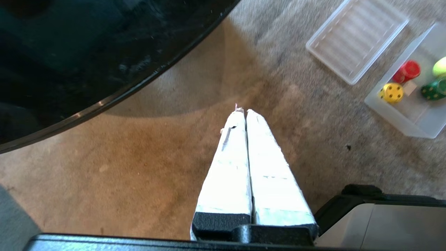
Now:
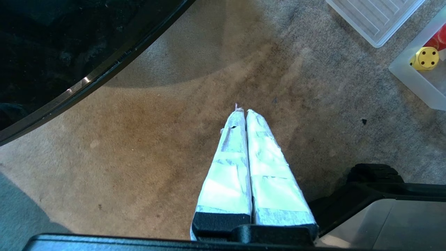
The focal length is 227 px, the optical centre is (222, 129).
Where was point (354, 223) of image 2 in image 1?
[340, 227]
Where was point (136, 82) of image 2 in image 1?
[146, 113]
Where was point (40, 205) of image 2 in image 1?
[43, 229]
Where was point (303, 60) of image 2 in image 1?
[291, 94]
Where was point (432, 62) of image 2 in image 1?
[398, 96]
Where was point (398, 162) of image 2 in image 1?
[383, 185]
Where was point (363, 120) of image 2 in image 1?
[348, 146]
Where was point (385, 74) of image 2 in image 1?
[362, 106]
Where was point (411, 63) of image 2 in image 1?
[381, 96]
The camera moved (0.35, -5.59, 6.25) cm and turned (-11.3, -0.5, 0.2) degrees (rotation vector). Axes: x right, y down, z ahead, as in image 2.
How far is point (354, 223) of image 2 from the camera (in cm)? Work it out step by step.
In image 1: (340, 227)
Lens distortion: small
With the camera's turn undone = (340, 227) rotated by (11.3, 0.5, -0.2) degrees = (335, 177)
Disparity in y = 177 - 223 = -46 px
Pixels from centre = 177 - 129 = 48 px
Depth = (focal length * move down - pixels from centre * move ahead) / disparity = (227 * (-5.59) - 48 * 6.25) / (-46) = (-1268.93 - 300) / (-46) = -1568.93 / (-46) = 34.1 cm
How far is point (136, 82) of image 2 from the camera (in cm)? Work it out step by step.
In image 1: (146, 113)
Lens distortion: small
With the camera's turn undone = (146, 113) rotated by (11.3, 0.5, -0.2) degrees = (146, 67)
Disparity in y = 67 - 82 = -15 px
Pixels from centre = 67 - 129 = -62 px
Depth = (focal length * move down - pixels from centre * move ahead) / disparity = (227 * (-5.59) - (-62) * 6.25) / (-15) = (-1268.93 - (-387.5)) / (-15) = -881.43 / (-15) = 58.8 cm
